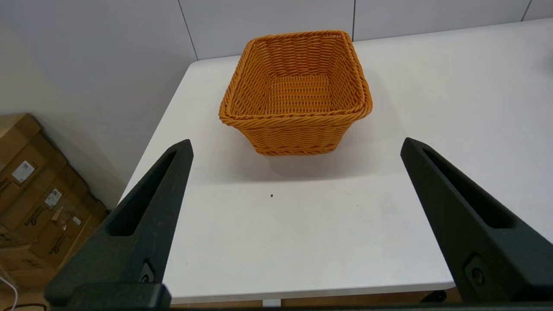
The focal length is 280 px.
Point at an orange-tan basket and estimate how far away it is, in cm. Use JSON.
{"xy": [297, 91], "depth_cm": 54.1}
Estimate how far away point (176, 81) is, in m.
0.76
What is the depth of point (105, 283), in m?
0.06
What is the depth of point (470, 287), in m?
0.08
